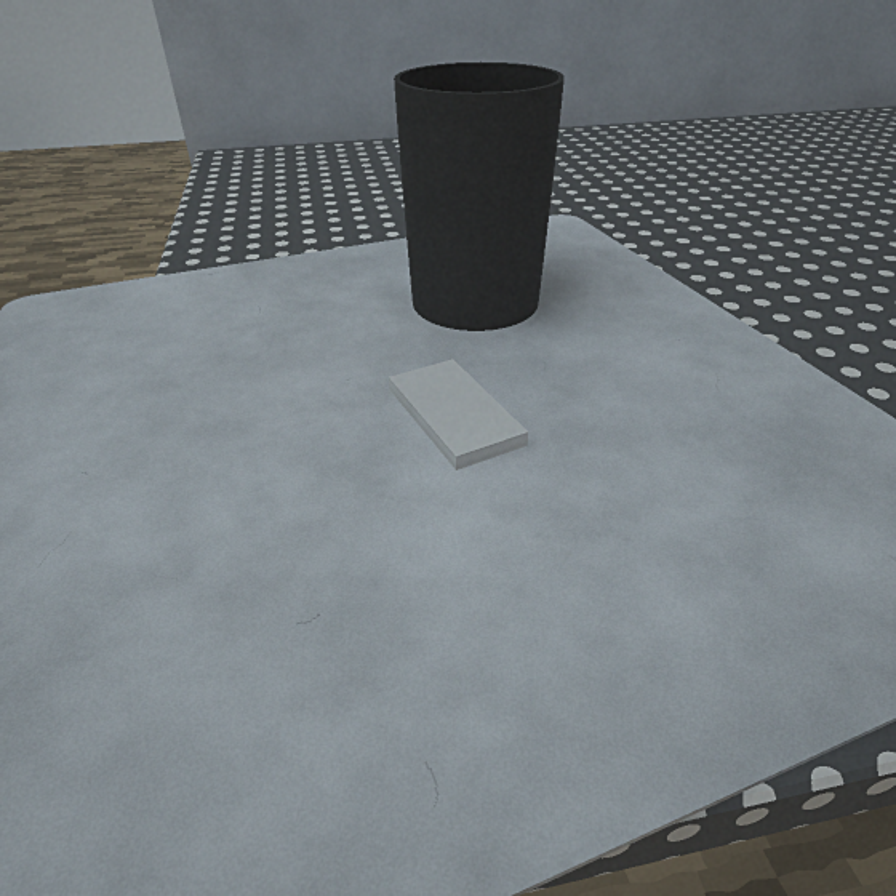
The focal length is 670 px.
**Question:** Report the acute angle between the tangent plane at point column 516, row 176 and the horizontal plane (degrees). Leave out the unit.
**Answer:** 88

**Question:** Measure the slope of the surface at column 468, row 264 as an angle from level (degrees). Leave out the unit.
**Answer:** 88

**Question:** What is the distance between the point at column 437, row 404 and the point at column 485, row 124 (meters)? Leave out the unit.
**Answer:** 0.124

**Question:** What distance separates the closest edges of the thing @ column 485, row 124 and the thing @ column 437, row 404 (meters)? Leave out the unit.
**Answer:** 0.042

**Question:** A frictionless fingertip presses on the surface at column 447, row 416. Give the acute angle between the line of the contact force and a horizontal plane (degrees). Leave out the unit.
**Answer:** 90

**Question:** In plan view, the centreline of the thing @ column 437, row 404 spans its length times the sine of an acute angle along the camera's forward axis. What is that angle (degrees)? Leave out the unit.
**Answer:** 62

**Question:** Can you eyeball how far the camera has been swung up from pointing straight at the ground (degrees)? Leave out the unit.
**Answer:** 52

